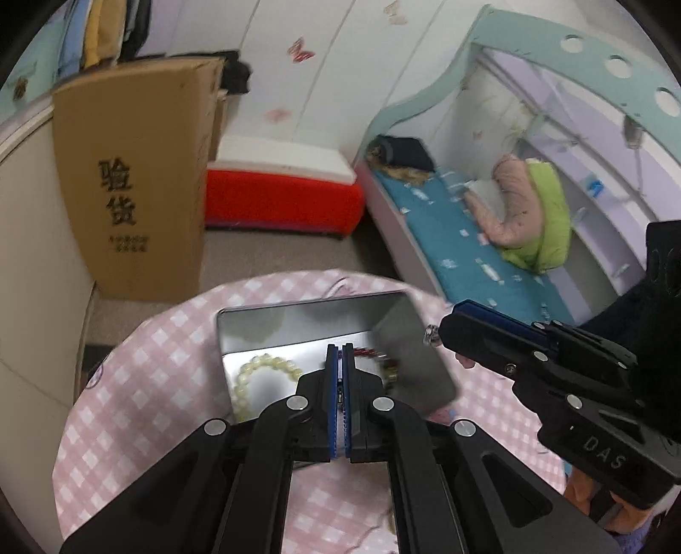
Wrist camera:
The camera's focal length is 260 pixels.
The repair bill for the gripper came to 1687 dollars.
> Now determine: the spot at (326,485) or the blue bed near (468,238), which is farther from the camera?
blue bed near (468,238)
> the depth at the pink checked cloth near (141,383) (inches)?
5.7
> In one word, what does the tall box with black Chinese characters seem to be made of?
Cardboard
> how much further back is the tall cardboard box near (131,179) compared to the spot at (521,442)
Give it in inches.
10.2
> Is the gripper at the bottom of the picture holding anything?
I can't tell for sure, because its closed jaws hide whatever might be between them.
> Depth estimate for the spot at (227,198), please. Give it in inches.
40.4
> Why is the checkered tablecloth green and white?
The checkered tablecloth is actually pink and white, not green and white.
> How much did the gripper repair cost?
1687 dollars
